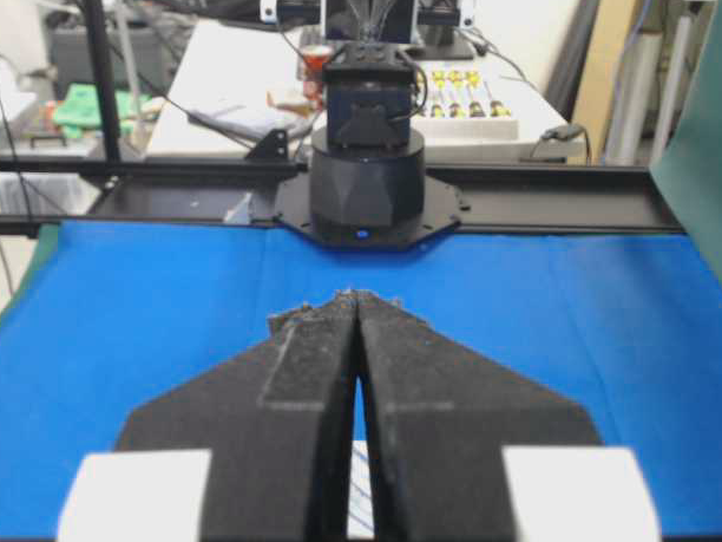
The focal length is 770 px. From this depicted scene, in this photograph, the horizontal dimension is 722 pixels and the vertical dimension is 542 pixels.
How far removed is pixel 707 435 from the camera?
1.787 feet

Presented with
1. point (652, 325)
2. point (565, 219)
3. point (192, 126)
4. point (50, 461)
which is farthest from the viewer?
point (192, 126)

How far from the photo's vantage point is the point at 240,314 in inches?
26.40

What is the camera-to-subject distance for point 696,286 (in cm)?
71.3

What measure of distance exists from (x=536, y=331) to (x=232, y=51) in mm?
1088

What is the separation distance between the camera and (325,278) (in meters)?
0.72

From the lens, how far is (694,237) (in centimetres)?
78.1

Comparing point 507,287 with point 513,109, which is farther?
point 513,109

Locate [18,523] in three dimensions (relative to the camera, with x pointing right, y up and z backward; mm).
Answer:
(-213, -157, -472)

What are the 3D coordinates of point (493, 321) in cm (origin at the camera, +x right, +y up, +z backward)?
(11.5, -4.4, -66.5)

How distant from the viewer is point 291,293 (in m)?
0.70

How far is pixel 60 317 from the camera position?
67.0 centimetres

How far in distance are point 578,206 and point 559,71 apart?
1.96 meters

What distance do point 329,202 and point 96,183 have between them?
1.058 feet

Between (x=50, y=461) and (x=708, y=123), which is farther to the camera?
(x=708, y=123)

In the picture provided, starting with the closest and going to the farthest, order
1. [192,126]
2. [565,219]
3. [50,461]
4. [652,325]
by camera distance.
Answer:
[50,461], [652,325], [565,219], [192,126]

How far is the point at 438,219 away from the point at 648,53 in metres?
1.74

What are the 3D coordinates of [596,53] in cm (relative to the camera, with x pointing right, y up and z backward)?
(79.5, 73.3, -260.5)

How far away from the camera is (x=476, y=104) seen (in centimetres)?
131.2

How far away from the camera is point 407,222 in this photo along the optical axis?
789 mm

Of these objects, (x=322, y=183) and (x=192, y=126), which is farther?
(x=192, y=126)

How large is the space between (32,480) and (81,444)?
40 millimetres

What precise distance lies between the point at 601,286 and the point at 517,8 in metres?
2.04
